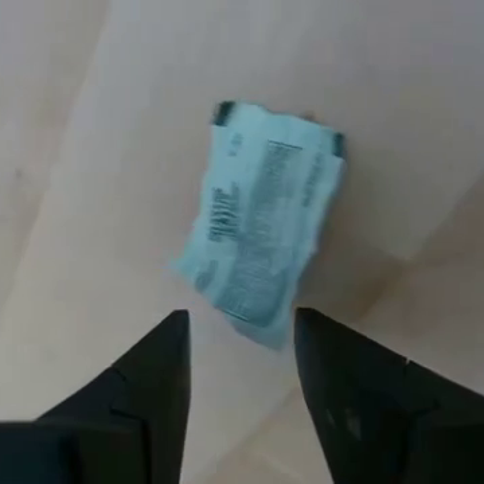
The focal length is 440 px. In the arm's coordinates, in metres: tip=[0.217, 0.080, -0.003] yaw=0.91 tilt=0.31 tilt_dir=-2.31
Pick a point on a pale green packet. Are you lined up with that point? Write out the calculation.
Pale green packet: at (270, 182)
Going straight down, the gripper lands at: (240, 319)
Offset right in the picture ≈ 0.006 m
Offset up in the picture ≈ 0.035 m
Picture right, in the arm's axes = (cos(yaw), sin(yaw)) = (cos(0.91), sin(0.91)) = (0.614, 0.790)
Picture up, in the arm's axes = (-sin(yaw), cos(yaw)) = (-0.790, 0.614)
Move = offset right * picture right + offset up * picture up = 0.006 * (0.614, 0.790) + 0.035 * (-0.790, 0.614) = (-0.024, 0.026) m
New position = tip + move = (0.217, 0.080) + (-0.024, 0.026) = (0.193, 0.106) m
Length of the move = sqrt((-0.024)^2 + 0.026^2) = 0.035 m
Lined up (within 0.02 m)? 0.035 >= 0.02, so no
